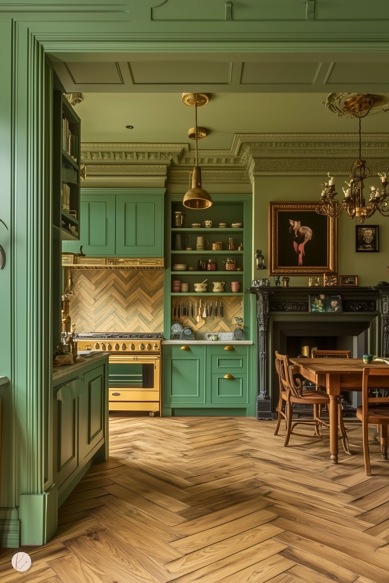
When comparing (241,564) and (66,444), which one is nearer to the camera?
(241,564)

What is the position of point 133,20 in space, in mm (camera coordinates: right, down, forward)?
(-333, -1485, 2320)

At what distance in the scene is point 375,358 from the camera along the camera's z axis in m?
4.25

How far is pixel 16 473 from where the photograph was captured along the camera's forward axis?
2.29 metres

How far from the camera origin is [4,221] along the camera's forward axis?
2.35 metres

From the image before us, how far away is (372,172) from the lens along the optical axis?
17.6 ft

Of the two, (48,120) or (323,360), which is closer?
(48,120)

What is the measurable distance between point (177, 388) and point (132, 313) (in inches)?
49.7

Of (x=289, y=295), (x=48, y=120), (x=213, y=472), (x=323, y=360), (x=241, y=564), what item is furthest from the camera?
(x=289, y=295)

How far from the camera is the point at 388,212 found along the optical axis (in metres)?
5.39

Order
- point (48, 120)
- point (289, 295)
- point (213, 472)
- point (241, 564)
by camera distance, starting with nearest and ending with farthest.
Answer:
point (241, 564)
point (48, 120)
point (213, 472)
point (289, 295)

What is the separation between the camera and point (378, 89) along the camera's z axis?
2764mm

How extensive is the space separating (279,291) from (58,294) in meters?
3.02

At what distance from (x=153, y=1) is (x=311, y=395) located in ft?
11.1

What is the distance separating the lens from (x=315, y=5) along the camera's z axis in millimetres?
2311

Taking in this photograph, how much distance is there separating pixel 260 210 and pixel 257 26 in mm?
3136

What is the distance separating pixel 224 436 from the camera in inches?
175

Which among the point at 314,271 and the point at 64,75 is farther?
the point at 314,271

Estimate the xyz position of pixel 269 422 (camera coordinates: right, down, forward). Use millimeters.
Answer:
(899, 1572, 5094)

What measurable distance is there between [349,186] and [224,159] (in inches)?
87.2

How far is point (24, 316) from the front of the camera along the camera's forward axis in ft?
7.64

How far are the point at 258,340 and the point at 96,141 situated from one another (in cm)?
321

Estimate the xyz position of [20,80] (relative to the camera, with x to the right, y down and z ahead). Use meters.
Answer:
(-0.96, -1.17, 2.35)
